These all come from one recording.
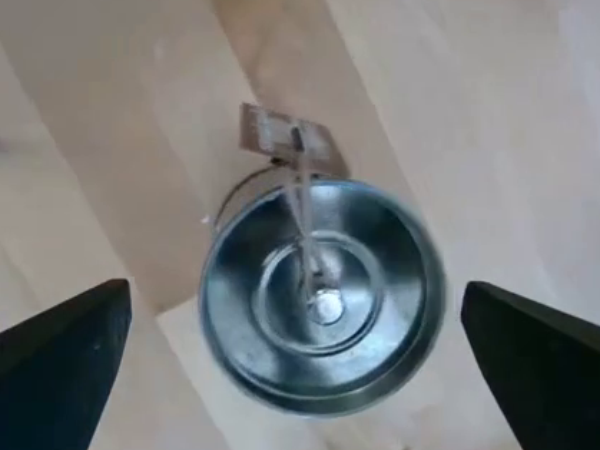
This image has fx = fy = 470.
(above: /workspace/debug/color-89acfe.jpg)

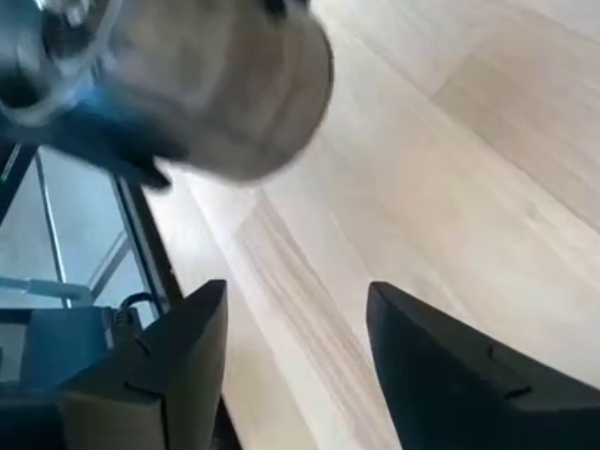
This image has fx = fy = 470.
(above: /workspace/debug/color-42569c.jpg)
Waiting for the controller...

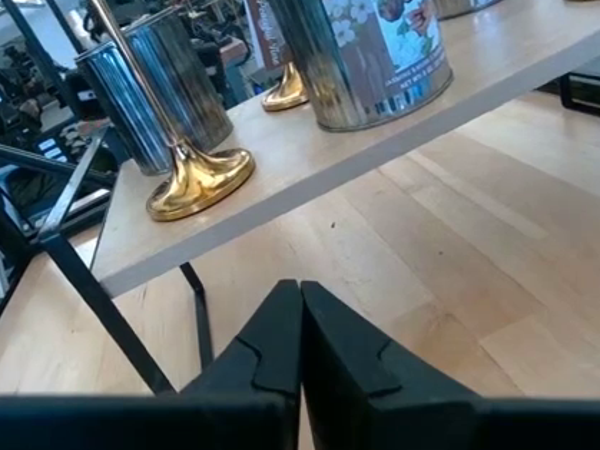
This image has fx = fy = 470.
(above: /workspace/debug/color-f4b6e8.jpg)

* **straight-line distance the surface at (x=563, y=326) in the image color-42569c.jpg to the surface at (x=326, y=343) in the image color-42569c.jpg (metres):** 0.098
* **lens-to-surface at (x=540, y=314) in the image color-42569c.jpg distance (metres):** 0.163
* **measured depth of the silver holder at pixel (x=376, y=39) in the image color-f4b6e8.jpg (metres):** 0.214
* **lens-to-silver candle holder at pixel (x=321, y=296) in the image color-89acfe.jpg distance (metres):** 0.142
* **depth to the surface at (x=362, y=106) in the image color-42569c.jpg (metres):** 0.230
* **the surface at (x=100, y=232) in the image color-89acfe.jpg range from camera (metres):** 0.215
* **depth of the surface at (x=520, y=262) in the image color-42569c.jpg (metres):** 0.170
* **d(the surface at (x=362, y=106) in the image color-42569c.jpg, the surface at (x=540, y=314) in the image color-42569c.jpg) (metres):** 0.121
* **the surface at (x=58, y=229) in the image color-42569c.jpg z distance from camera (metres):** 2.662
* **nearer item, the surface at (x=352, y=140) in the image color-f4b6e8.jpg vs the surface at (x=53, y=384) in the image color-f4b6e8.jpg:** surface at (x=352, y=140) in the image color-f4b6e8.jpg
